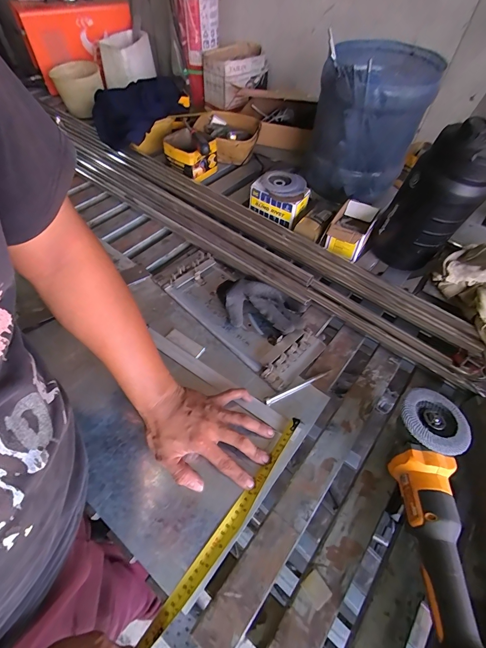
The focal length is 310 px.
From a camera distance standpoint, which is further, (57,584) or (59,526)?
(57,584)

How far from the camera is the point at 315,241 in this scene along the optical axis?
703mm

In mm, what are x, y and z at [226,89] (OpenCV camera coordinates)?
(-54, -783, 1039)

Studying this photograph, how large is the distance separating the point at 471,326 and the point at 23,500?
2.237ft

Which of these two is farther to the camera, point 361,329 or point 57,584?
point 361,329

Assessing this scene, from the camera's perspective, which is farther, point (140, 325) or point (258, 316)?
point (258, 316)

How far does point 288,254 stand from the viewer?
67.9 centimetres

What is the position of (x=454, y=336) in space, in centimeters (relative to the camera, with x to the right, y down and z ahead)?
(38.0, 2.2, 55.9)

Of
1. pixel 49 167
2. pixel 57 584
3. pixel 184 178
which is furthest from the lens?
pixel 184 178

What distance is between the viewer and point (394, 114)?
61.6 centimetres

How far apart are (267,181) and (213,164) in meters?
0.251

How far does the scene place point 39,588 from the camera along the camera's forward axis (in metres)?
0.307

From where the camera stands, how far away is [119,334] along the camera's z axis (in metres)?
0.408

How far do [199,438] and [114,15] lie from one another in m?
1.460

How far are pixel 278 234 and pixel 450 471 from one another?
0.538m

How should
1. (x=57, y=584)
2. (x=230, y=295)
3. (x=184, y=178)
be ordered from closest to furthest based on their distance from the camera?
(x=57, y=584) → (x=230, y=295) → (x=184, y=178)

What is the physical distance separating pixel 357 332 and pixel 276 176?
1.405 ft

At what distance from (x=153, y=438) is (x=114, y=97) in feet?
3.064

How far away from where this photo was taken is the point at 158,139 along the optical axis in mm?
887

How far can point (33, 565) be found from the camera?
281mm

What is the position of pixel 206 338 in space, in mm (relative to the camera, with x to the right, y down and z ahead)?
(-69, 28, 583)

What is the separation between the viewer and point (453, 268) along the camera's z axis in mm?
590

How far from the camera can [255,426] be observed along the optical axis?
469 millimetres
